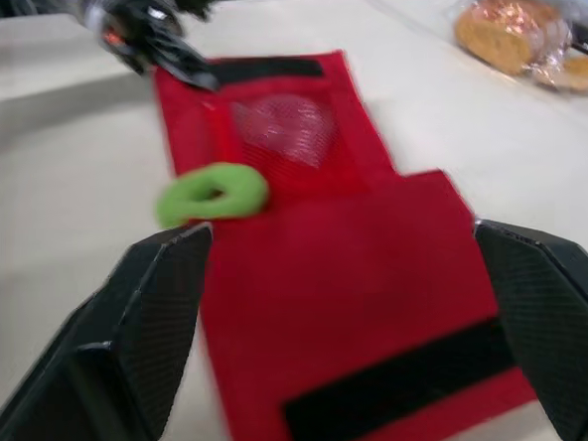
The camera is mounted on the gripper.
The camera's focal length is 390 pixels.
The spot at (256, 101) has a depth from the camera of 326 millimeters.
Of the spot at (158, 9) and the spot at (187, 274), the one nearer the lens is the spot at (187, 274).
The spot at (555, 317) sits 68 millimeters from the camera.
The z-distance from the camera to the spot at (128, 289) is 64 millimeters.
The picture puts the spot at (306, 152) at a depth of 310 millimeters.
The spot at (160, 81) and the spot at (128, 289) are 310 millimeters apart.
